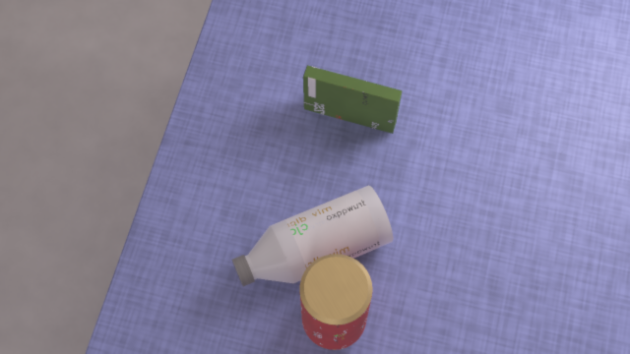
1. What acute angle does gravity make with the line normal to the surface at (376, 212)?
About 13 deg
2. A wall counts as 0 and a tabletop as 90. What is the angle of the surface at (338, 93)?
About 0 deg
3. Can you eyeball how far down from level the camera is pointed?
About 68 deg
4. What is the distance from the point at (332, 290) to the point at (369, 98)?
About 230 mm
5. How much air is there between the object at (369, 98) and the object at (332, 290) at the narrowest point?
About 185 mm
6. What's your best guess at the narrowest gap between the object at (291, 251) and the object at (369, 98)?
About 82 mm
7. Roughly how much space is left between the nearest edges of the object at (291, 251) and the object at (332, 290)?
About 10 mm
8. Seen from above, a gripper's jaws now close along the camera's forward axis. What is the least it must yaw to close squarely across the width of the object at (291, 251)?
About 24 deg
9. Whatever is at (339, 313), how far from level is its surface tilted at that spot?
About 0 deg
